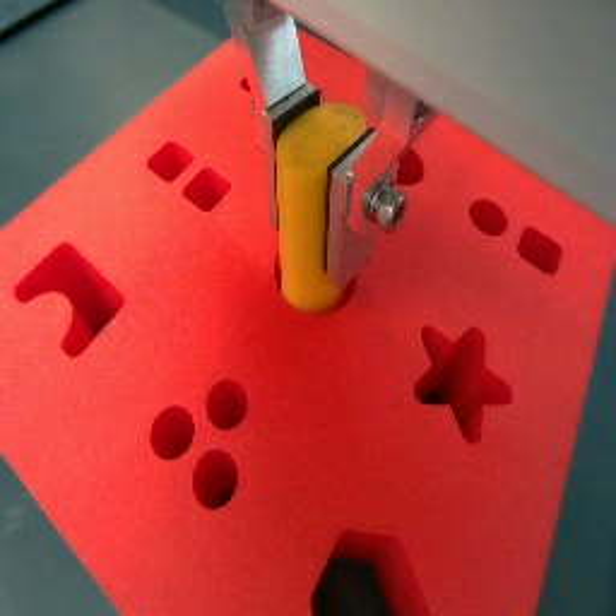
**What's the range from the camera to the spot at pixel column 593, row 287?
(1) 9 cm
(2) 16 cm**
(2) 16 cm

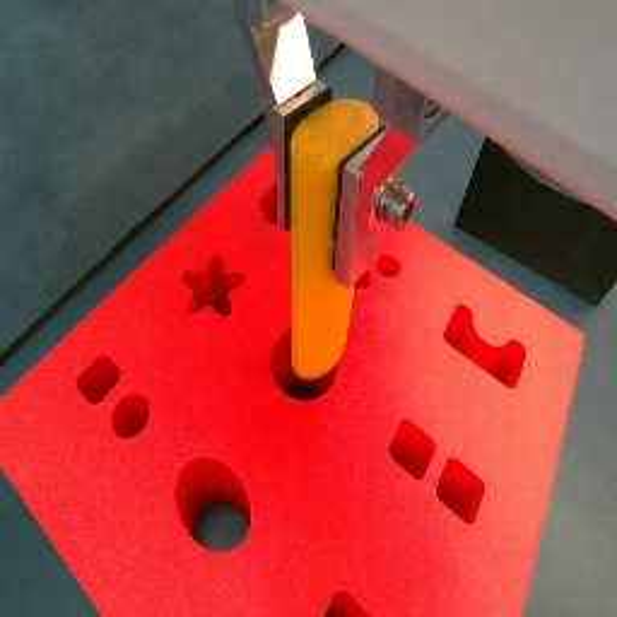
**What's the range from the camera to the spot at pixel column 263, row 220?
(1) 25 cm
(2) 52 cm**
(1) 25 cm

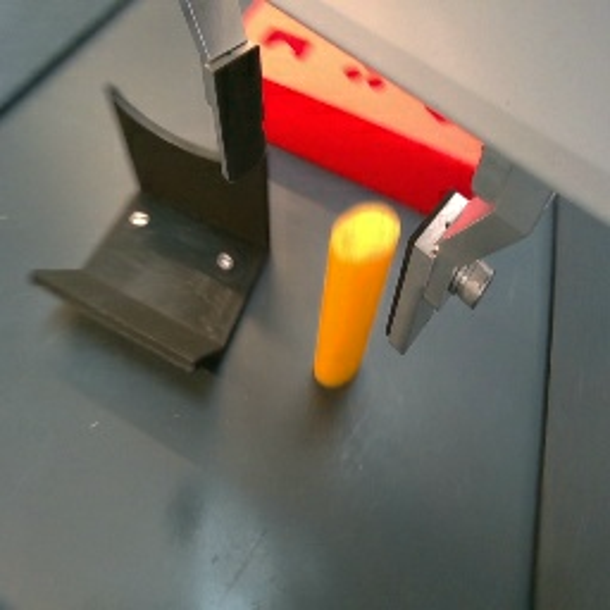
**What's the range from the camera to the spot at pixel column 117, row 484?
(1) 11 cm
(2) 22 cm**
(2) 22 cm

